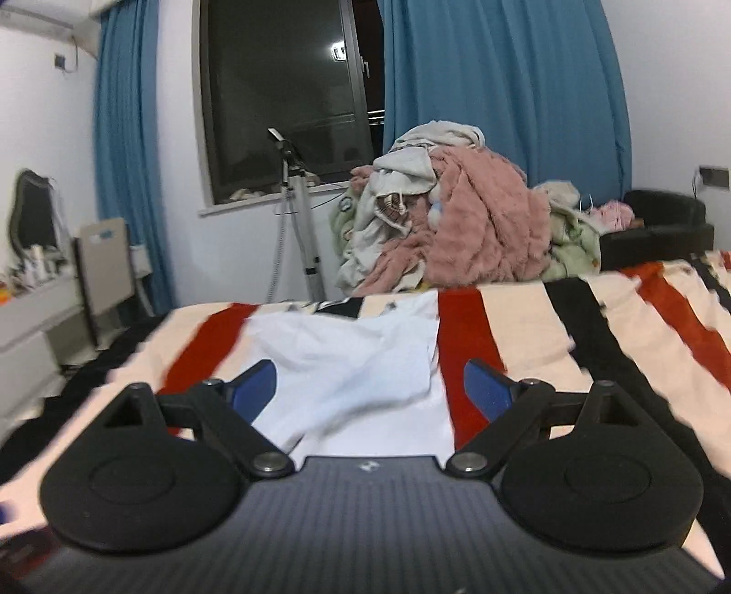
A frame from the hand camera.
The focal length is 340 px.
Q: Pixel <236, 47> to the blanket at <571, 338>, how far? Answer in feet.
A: 6.9 ft
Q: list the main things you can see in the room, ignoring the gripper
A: curtains, window, chair, pile of soft fabrics, white cloth, metal stand
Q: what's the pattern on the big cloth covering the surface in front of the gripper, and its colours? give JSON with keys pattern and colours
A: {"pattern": "stripes", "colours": ["cream", "black", "red"]}
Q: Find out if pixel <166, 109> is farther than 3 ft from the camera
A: Yes
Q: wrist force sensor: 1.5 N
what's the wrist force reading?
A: 1.5 N
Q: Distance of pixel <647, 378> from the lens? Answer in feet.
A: 1.0 ft
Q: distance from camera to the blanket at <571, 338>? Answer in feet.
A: 1.4 ft
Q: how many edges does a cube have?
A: 12
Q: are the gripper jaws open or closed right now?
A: open
